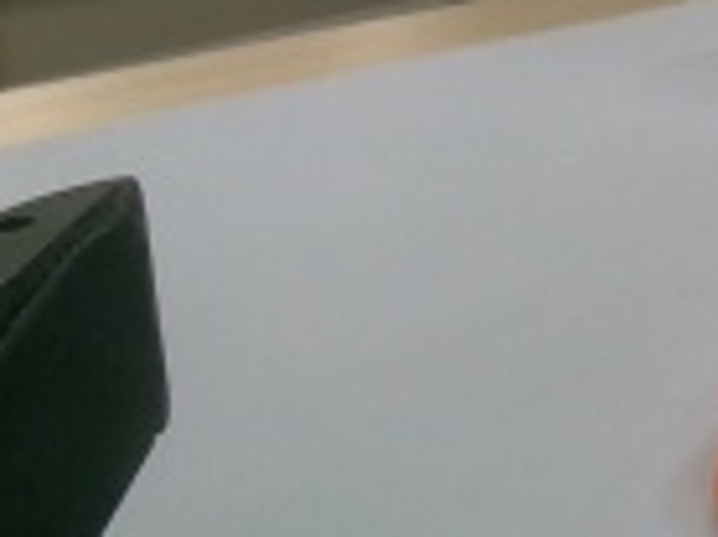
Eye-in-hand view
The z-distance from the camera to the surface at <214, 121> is 431 millimetres.
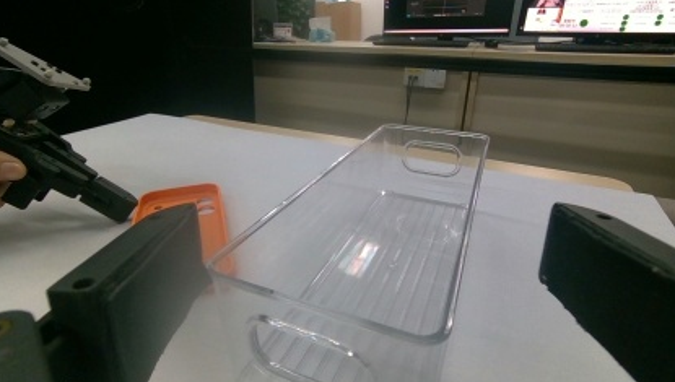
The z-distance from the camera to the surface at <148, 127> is 616 millimetres.
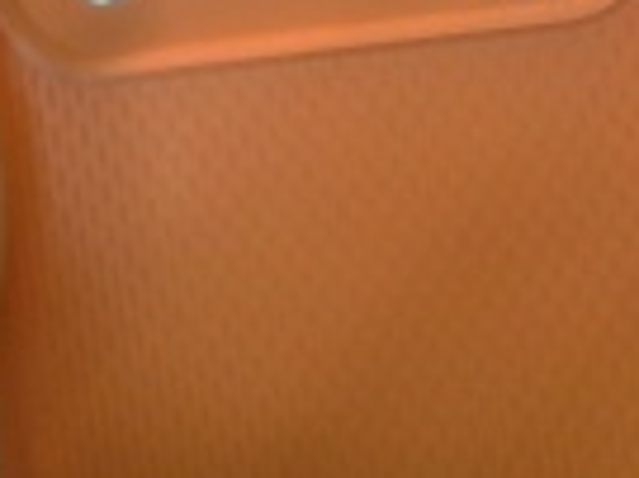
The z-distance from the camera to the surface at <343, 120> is 91 millimetres.
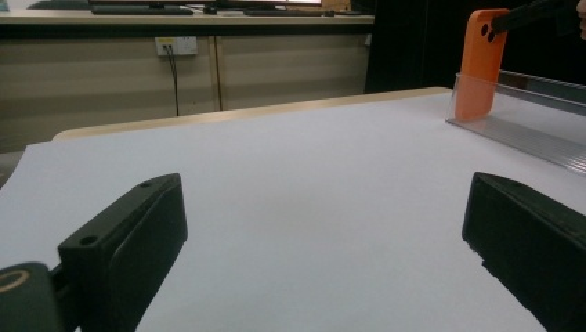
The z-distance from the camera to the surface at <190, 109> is 1490 millimetres.
